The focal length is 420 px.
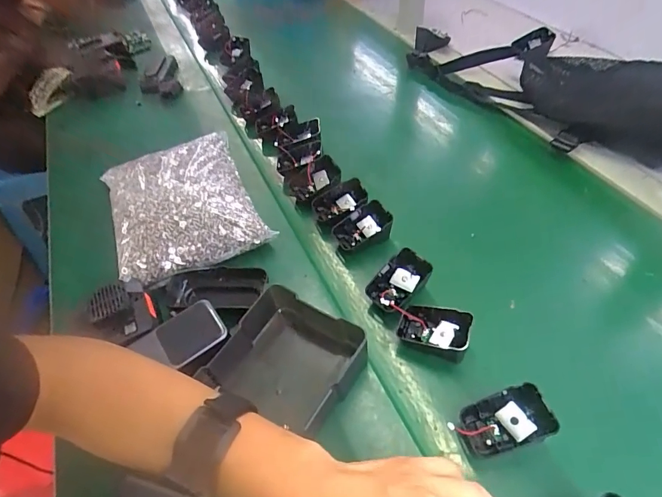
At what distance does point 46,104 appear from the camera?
76.9 cm

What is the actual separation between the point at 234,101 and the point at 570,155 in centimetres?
54.0

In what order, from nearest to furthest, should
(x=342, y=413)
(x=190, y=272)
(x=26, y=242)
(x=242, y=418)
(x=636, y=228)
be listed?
(x=242, y=418)
(x=342, y=413)
(x=190, y=272)
(x=636, y=228)
(x=26, y=242)

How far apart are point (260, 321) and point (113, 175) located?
0.328m

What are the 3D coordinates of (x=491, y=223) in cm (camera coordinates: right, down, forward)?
(27.4, -4.2, 71.6)

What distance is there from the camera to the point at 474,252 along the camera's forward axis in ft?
2.421

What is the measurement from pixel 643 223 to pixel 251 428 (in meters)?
0.515

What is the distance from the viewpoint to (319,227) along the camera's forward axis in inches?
20.75

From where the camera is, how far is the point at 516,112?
2.212ft

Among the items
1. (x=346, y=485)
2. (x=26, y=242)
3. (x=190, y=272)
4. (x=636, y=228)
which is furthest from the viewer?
(x=26, y=242)

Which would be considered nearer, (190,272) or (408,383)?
(408,383)

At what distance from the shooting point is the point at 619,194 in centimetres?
54.0

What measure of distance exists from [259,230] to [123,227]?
164 mm

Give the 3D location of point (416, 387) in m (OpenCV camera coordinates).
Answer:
(0.081, 0.133, 0.401)

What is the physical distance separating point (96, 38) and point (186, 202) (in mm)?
588

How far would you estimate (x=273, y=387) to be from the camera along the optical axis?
402mm

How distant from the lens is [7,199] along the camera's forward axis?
1.094 m

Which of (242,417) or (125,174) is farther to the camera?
(125,174)

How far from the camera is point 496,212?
2.322 ft

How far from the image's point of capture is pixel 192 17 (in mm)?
959

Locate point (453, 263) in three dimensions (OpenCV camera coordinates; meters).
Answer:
(0.222, 0.027, 0.760)

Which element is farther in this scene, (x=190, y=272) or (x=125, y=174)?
(x=125, y=174)

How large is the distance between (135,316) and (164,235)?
99mm
